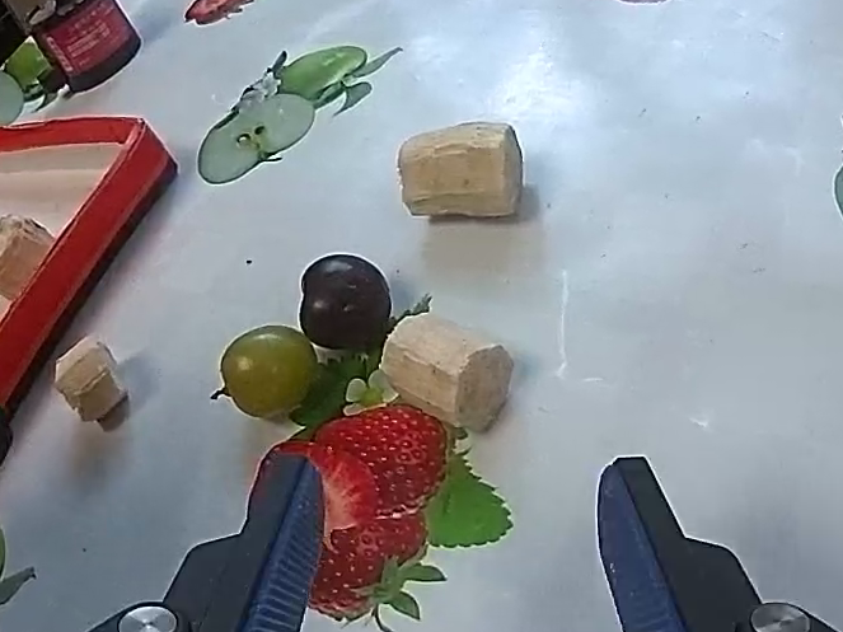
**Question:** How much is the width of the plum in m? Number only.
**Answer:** 0.026

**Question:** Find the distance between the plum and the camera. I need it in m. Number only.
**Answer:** 0.220

